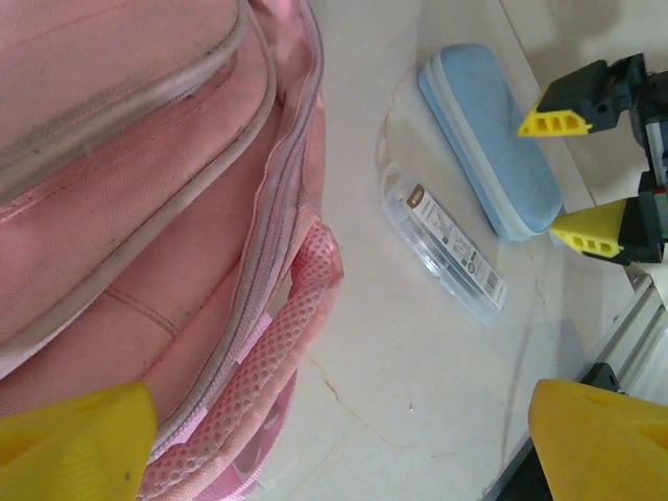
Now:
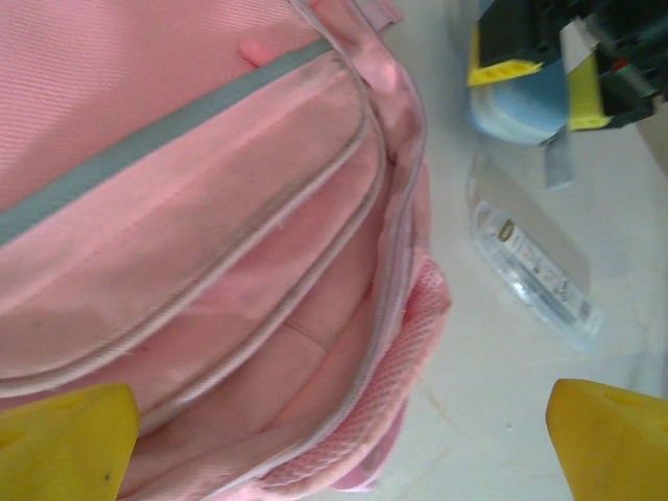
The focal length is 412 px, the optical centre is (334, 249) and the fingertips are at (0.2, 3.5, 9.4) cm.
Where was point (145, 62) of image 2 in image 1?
out of view
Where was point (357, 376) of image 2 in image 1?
[208, 369]
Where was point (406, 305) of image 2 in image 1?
[289, 277]
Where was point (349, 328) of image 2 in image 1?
[208, 305]
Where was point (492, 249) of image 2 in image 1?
[399, 217]
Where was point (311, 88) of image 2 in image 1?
out of view
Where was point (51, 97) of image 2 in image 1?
out of view
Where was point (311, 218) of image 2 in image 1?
[158, 152]
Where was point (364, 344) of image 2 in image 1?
[223, 327]
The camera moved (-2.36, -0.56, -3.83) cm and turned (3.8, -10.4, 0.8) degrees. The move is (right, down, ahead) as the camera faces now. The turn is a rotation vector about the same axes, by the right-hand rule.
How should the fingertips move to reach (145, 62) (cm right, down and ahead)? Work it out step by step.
Match in image 1: out of view, so can't triangulate
Depth ≈ 16.7 cm
Right of the camera ≈ -7.8 cm
Down from the camera ≈ -7.7 cm
From the fingertips = (right, down, depth) − fingertips = (-7.8, -7.7, 16.7) − (0.2, 3.5, 9.4) = (-8.0, -11.2, 7.3) cm
Between the fingers? no
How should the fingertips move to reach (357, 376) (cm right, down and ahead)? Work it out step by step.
Match in image 1: (208, 369)
Lens distortion: small
With the camera's turn undone = (208, 369) rotated by (-3.8, 10.4, -0.8) degrees = (286, 395)
Disparity in x = 286 − 357 = -71 px
Pixels from centre = 286 − 334 = -48 px
Depth = (focal length × move right − pixels from centre × move ahead) ÷ disparity = (412 × (-2.36) − (-48) × (-3.83)) ÷ (-71) = (-972.32 − 183.84) ÷ (-71) = -1156.16 ÷ (-71) = 16.3 cm
Right of the camera = (x − centre x) × depth ÷ focal length = (357 − 334) × 16.3 ÷ 412 = 0.9 cm
Down from the camera = (y − centre y) × depth ÷ focal length = (376 − 249) × 16.3 ÷ 412 = 5.0 cm
From the fingertips = (right, down, depth) − fingertips = (0.9, 5.0, 16.3) − (0.2, 3.5, 9.4) = (0.7, 1.5, 6.9) cm
Between the fingers? no
